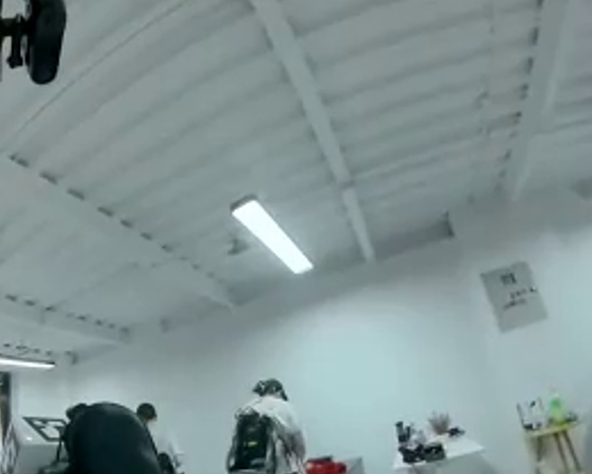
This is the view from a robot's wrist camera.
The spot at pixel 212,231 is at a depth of 307cm.
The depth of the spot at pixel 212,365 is 384cm.
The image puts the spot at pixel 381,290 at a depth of 352cm.
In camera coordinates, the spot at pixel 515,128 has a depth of 261cm.
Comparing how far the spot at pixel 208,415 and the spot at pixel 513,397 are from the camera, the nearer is the spot at pixel 513,397.
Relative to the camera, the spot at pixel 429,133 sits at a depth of 257cm.
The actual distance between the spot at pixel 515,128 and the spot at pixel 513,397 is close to 227cm.
